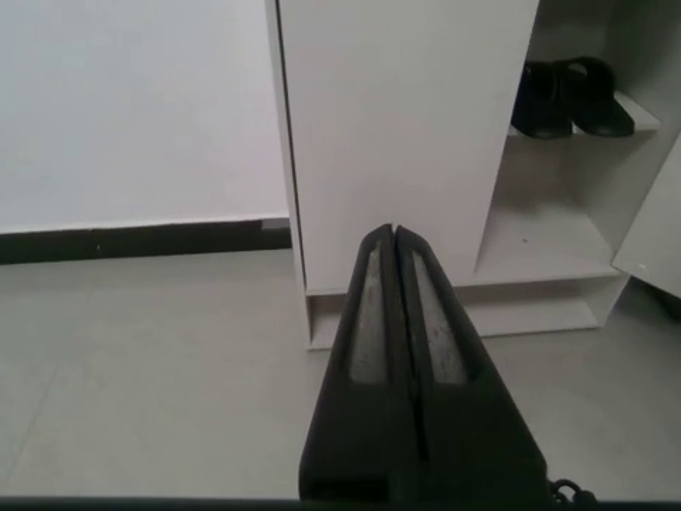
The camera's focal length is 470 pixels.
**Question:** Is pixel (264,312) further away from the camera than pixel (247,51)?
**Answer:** Yes.

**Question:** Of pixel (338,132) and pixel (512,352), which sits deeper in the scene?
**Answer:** pixel (512,352)

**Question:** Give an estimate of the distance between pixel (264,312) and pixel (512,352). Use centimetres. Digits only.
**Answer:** 48.1

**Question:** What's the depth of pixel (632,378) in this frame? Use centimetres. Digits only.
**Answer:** 80.8

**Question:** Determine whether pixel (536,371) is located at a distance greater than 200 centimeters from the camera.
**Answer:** No.

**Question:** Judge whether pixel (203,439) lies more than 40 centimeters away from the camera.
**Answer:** Yes.

